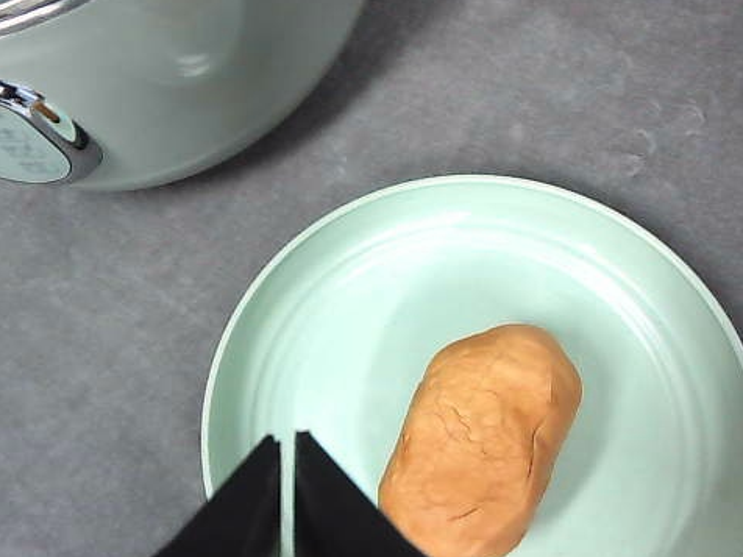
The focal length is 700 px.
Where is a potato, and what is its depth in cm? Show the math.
Pixel: (495, 400)
Edges: (406, 415), (549, 472)
Size in pixels = √((549 - 406)² + (472 - 415)²) = 154 px
Physical size ≈ 4.8 cm
Distance = focal length × physical size / size in pixels = 700 × 4.8 / 154 = 21.8 cm
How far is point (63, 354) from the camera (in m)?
0.346
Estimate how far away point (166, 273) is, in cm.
34.4
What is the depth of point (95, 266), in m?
0.356
